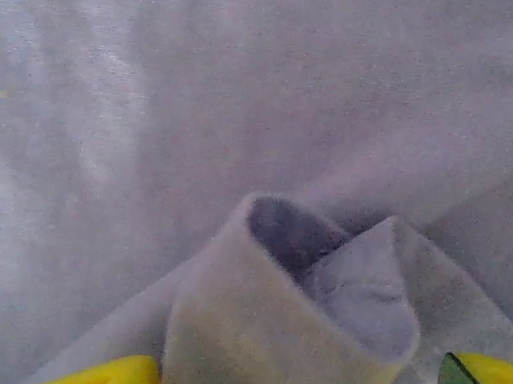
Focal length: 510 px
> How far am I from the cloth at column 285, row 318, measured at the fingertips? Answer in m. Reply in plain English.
Distance from the claw tips to the cloth at column 285, row 318 is estimated at 0.016 m.
